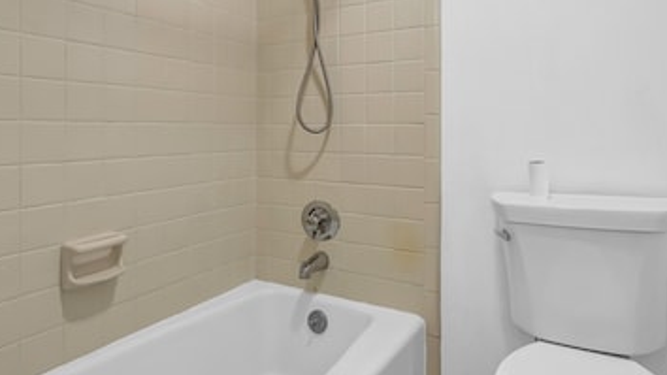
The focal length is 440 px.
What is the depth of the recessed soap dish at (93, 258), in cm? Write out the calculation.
Endpoints: (60, 261), (123, 261)
Actual span ≈ 17.2 cm
Span in the image = 123 - 60 = 63 px
Depth = focal length × actual span / span in the image = 440 × 17.2 / 63 = 120.1 cm
